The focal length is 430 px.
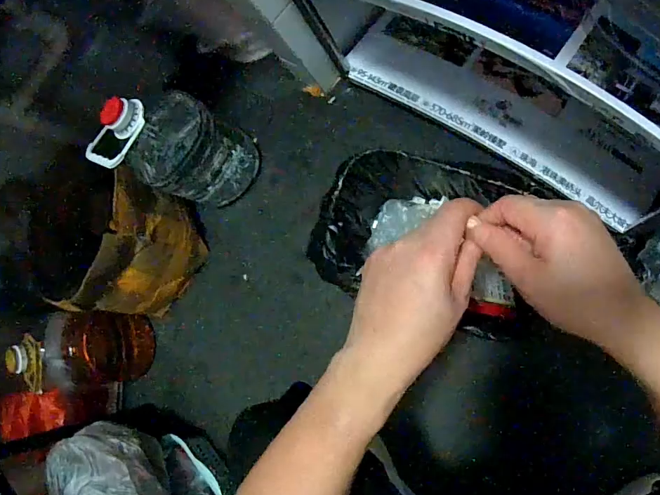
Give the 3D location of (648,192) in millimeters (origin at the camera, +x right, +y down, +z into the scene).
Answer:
(489, -110, 543)

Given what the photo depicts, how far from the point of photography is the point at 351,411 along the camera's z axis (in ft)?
0.896

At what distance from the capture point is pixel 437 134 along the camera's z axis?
2.372 feet

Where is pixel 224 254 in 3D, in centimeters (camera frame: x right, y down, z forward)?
(-21.8, 0.9, 87.3)

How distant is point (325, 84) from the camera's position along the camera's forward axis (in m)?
0.810

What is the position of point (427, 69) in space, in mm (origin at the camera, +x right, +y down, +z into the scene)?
(157, -323, 712)

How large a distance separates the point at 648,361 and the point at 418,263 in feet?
0.532

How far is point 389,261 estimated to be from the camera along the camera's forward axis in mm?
290

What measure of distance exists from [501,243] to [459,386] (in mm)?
463

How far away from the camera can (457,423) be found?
2.130ft

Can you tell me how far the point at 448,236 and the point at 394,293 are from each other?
0.052 meters

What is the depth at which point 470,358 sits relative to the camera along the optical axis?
64.9 cm

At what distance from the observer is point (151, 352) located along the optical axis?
2.977 feet

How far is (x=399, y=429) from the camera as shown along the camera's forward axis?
682 millimetres

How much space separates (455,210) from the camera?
0.292 metres
